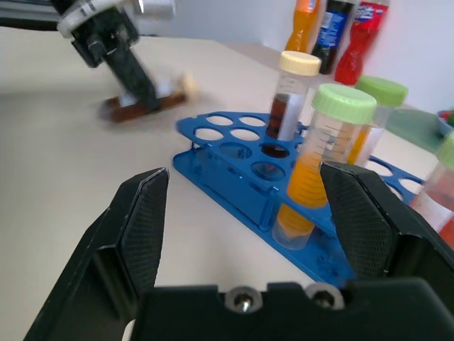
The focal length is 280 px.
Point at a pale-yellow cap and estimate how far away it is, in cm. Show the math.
Location: (299, 63)
Edges: (280, 59), (319, 67)
Size in the image = sqrt((319 - 280)^2 + (67 - 59)^2) = 40 px
Physical size ≈ 3.2 cm
Depth = focal length * physical size / size in the image = 280 * 3.2 / 40 = 22.4 cm
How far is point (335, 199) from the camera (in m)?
0.09
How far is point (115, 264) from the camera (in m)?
0.06
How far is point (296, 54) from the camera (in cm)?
23.9
